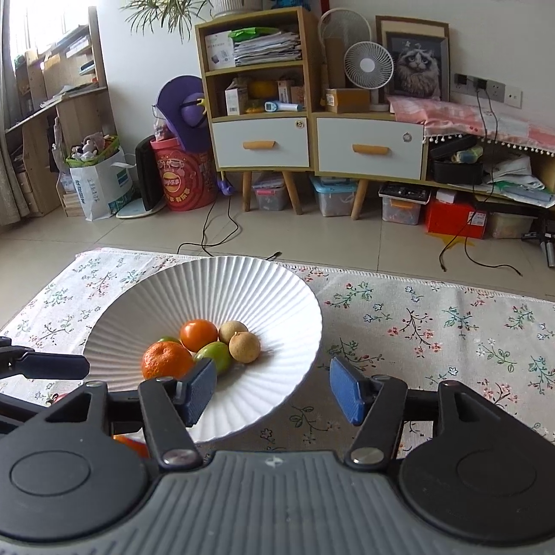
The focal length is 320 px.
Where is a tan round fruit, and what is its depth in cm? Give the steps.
Position in the image: (245, 346)
Endpoints: (244, 331), (244, 363)
Span in pixels = 363 − 331 = 32 px
Real span ≈ 2.4 cm
Depth = focal length × real span / span in pixels = 320 × 2.4 / 32 = 24.0 cm
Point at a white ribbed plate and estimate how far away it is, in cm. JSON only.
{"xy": [255, 291], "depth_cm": 30.5}
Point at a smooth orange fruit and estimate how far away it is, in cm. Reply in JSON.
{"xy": [165, 359], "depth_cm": 21.8}
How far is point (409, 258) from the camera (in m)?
0.94
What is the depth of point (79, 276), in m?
0.42
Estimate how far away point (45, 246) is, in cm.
135.4
